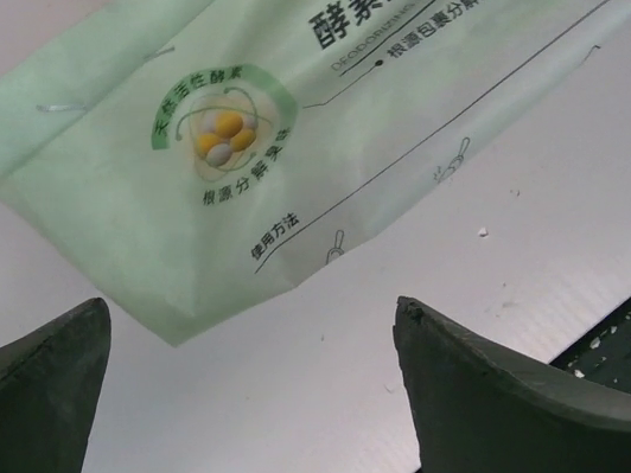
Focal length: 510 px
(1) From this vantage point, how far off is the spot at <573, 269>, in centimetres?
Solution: 27.8 cm
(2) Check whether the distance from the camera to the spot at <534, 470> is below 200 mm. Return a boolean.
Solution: true
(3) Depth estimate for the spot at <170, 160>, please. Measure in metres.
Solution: 0.149 m
